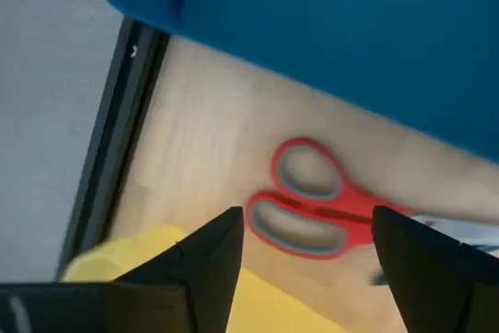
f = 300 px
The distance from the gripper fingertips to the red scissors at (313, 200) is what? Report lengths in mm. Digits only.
80

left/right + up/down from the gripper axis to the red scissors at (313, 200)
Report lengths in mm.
9 to the right, 28 down

